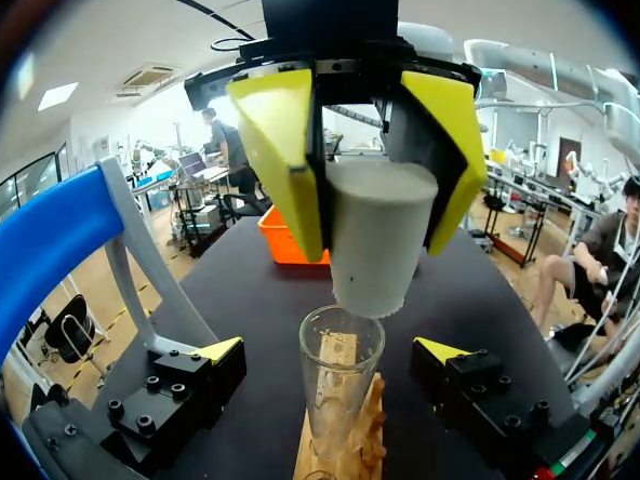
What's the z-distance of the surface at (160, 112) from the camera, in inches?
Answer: 143.7
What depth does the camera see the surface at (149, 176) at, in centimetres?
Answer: 255.7
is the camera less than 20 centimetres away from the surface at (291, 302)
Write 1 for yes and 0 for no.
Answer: 0
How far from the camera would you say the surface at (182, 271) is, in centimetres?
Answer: 182.4
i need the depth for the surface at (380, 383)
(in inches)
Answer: 6.2
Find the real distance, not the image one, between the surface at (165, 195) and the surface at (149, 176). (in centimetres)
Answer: 166.7
